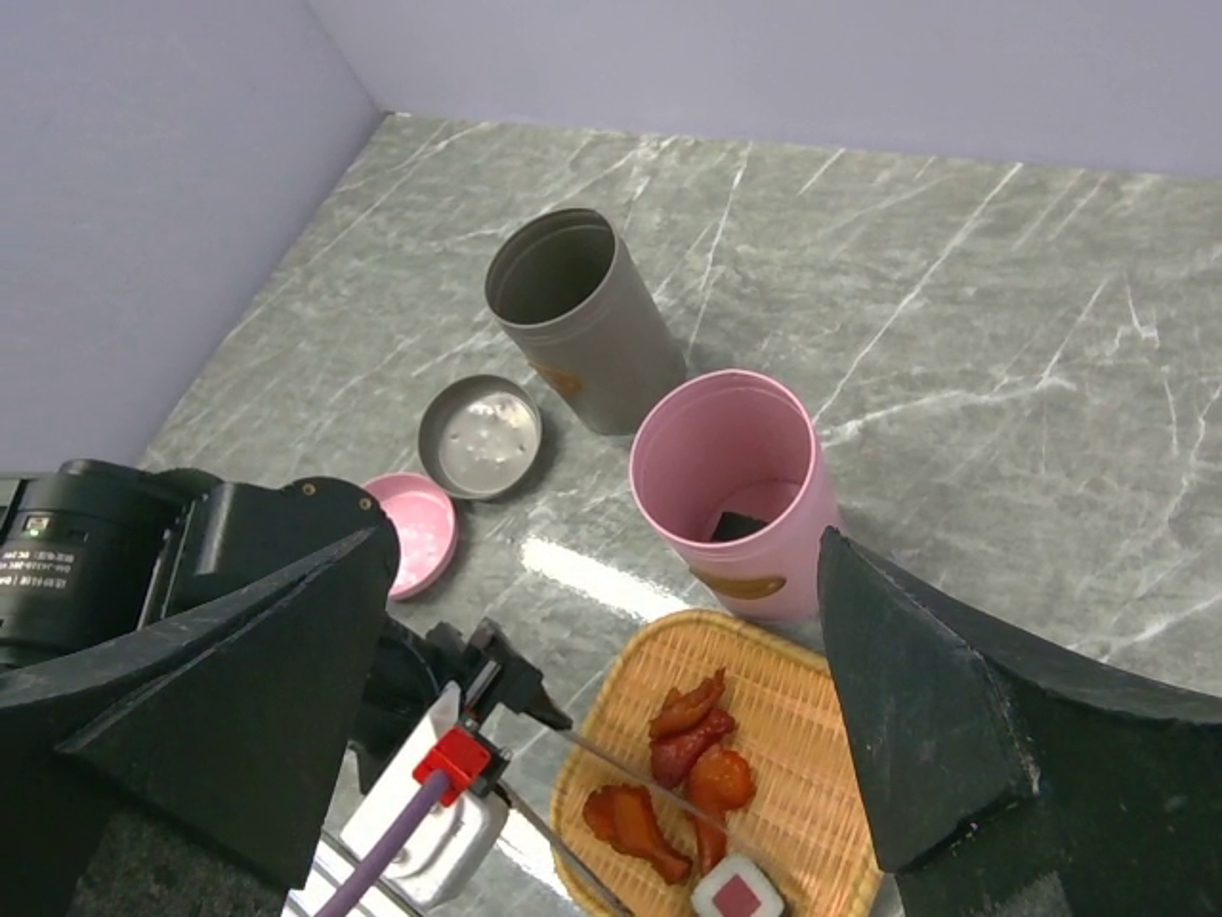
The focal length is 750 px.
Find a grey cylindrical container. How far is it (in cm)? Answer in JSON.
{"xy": [566, 291], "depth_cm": 58.9}
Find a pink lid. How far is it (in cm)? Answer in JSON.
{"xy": [413, 501], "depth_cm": 65.7}
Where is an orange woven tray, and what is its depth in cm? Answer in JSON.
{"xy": [804, 822], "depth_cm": 44.1}
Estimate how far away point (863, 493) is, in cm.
53.0
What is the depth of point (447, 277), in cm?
79.7
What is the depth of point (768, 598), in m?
0.46
